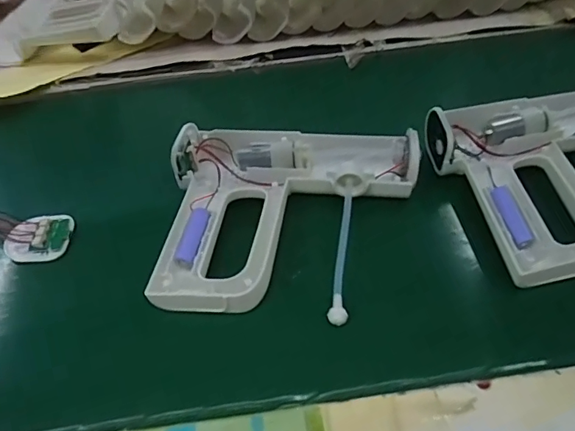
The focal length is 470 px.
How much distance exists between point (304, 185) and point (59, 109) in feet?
1.269

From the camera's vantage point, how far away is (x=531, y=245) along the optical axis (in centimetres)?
36.1

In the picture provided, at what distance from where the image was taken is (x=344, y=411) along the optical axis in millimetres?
294

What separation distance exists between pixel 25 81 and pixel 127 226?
220 mm

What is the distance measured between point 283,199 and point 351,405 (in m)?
0.176

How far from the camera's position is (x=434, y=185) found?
1.495ft

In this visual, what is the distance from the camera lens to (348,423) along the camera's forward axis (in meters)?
0.289

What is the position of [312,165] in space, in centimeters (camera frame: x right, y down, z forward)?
(2.4, -4.7, 43.8)

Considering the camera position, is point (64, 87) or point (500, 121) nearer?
point (500, 121)

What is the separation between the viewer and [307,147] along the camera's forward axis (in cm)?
43.5

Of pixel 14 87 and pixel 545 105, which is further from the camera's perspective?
pixel 14 87

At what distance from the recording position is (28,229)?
0.422 meters

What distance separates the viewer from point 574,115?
1.448 feet

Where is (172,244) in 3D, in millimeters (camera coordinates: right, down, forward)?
(-92, 23, 377)

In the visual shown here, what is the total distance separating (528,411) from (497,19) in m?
0.494

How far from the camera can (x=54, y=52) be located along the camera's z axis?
24.84 inches

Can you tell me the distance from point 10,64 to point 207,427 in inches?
21.66

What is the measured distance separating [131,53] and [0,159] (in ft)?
0.720

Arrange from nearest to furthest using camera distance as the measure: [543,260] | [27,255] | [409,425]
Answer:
[409,425] < [543,260] < [27,255]

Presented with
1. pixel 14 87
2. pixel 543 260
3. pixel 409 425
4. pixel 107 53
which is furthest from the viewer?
pixel 107 53

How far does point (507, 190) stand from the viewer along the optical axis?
1.286ft

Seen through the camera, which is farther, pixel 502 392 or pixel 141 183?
pixel 141 183

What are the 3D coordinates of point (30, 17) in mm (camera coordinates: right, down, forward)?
(-357, -274, 653)
